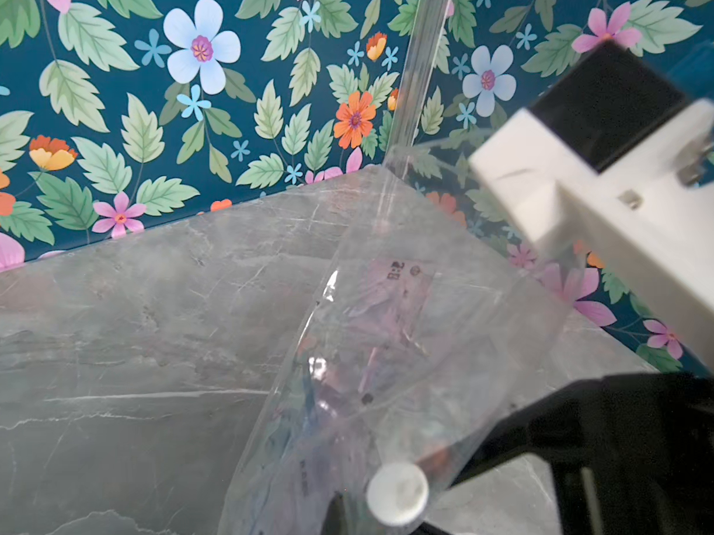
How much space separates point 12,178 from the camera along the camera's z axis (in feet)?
1.318

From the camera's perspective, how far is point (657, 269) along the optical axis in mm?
84

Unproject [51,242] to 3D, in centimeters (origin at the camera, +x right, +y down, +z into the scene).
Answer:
(-35.2, -2.5, 45.4)

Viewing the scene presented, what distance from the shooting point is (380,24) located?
23.15 inches

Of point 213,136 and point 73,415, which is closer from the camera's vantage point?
point 73,415

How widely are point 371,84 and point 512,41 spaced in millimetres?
209

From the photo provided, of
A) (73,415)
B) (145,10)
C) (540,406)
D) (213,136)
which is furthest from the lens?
(213,136)

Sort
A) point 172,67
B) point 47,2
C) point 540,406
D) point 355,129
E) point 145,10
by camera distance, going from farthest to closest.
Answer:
point 355,129, point 172,67, point 145,10, point 47,2, point 540,406

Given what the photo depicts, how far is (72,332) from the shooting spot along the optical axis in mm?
370

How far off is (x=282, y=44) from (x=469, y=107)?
29.7cm

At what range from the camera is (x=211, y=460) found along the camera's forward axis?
1.007 feet

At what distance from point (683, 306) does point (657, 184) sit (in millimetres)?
33

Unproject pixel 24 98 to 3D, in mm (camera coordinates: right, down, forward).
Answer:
(-312, -148, 379)

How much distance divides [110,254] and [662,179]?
502mm

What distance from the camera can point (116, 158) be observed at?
0.455 metres

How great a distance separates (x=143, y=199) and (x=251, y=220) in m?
0.132

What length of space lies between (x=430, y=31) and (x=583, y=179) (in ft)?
2.010

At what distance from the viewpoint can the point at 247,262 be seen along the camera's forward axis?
0.479 metres

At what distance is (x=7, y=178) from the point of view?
398 mm

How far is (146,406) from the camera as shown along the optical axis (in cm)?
33.0

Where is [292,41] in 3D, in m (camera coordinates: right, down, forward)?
(-0.082, -0.269, 0.518)

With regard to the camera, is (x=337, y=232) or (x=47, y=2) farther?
(x=337, y=232)

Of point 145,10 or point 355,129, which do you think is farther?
point 355,129
